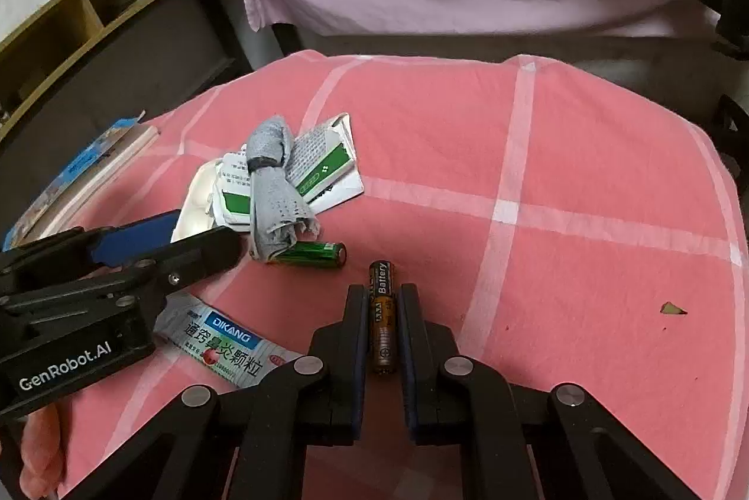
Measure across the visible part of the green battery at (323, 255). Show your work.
Actual size ≈ 2.5 cm
Opposite edges: (282, 252), (346, 257)
Size in the image = √((346 - 282)² + (257 - 252)²) = 64 px
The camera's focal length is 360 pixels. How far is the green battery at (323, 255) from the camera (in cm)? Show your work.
Depth = focal length · actual size / size in the image = 360 · 2.5 / 64 = 14.1 cm
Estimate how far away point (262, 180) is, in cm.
14.2
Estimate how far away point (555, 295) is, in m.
0.107
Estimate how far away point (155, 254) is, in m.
0.118
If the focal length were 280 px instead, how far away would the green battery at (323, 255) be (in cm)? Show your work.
Depth = focal length · actual size / size in the image = 280 · 2.5 / 64 = 10.9 cm
